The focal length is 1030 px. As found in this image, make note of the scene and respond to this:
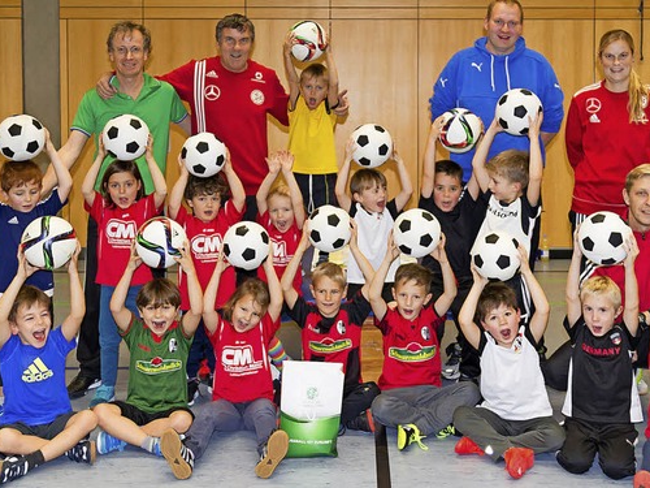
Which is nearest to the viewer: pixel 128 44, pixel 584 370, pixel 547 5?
pixel 584 370

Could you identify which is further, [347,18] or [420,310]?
[347,18]

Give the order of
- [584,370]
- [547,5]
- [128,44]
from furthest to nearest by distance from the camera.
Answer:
[547,5], [128,44], [584,370]

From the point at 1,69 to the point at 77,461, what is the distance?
8923mm

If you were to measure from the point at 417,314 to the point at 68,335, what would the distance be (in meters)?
1.92

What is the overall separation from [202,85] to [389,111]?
611 cm

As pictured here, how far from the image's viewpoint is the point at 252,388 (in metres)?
5.69

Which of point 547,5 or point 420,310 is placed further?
point 547,5

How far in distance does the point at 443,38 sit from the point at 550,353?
6222mm

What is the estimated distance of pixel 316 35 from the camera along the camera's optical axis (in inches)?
276

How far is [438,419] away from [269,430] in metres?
0.91

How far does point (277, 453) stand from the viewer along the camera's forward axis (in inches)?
194

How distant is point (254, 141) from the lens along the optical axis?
279 inches

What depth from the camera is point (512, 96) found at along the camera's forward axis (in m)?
6.22

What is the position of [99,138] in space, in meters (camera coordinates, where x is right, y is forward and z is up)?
(-1.41, 6.50, 0.66)

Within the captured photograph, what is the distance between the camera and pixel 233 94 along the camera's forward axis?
23.2ft

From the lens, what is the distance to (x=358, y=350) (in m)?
5.95

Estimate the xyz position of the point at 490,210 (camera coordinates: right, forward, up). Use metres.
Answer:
(1.03, 6.39, 0.21)

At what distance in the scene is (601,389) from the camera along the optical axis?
5234 millimetres

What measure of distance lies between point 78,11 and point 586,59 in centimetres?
630

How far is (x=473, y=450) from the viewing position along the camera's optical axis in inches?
208

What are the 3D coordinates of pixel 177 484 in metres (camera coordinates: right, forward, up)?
(-0.69, 4.84, -1.12)
